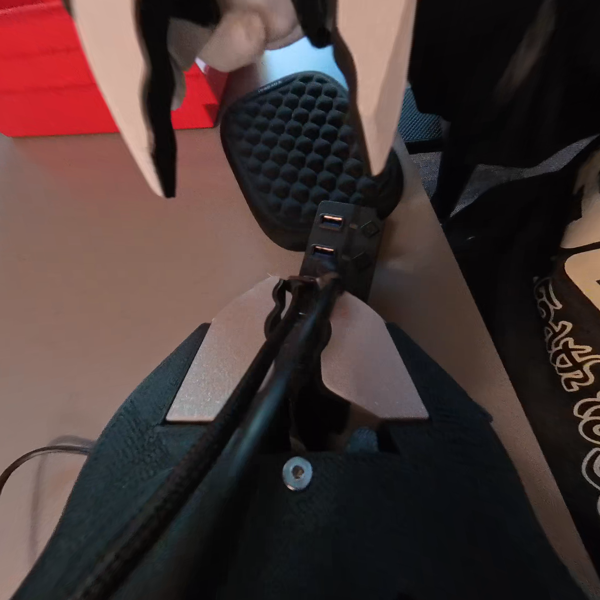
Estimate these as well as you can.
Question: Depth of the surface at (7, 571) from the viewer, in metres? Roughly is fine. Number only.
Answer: 0.16

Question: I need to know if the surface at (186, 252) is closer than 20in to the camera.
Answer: Yes.

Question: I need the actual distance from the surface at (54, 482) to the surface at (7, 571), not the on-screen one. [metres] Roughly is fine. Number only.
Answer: 0.05

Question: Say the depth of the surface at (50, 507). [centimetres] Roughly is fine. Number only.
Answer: 17

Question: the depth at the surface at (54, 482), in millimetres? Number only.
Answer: 173

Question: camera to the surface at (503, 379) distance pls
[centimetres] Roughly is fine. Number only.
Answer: 16

